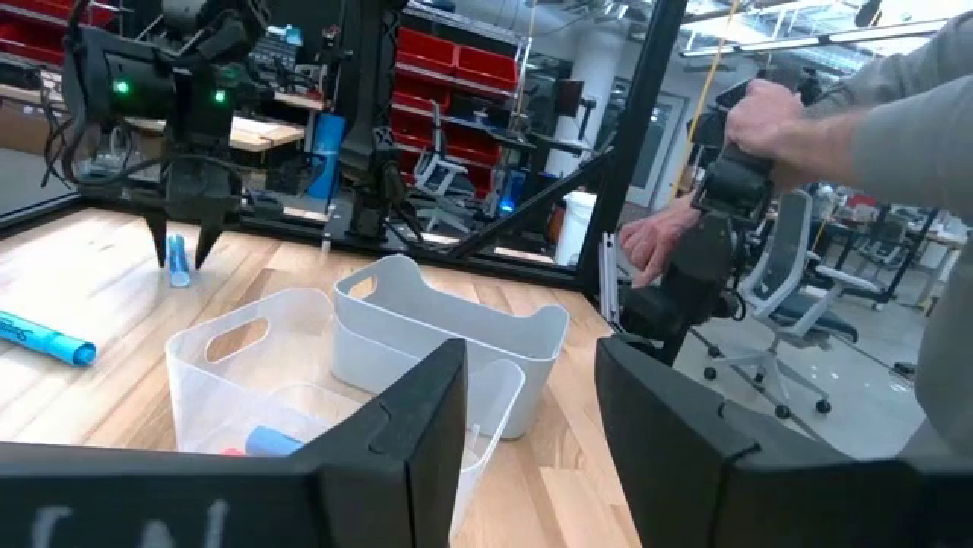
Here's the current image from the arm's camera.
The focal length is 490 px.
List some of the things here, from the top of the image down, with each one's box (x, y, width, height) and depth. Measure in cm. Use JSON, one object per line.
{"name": "red storage bin", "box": [456, 46, 62, 47], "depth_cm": 403.6}
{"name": "gray office chair", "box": [414, 100, 62, 134], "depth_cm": 364.9}
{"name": "red storage bin", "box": [447, 125, 53, 41], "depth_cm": 386.7}
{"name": "red storage bin", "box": [465, 166, 28, 33], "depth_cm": 384.3}
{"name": "gray office chair", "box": [704, 192, 175, 227], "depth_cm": 252.5}
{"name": "gray office chair", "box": [854, 213, 55, 70], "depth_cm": 402.2}
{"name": "clear plastic bin", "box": [333, 254, 237, 186], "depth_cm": 38.1}
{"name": "clear plastic bin", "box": [166, 289, 359, 244], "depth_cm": 42.3}

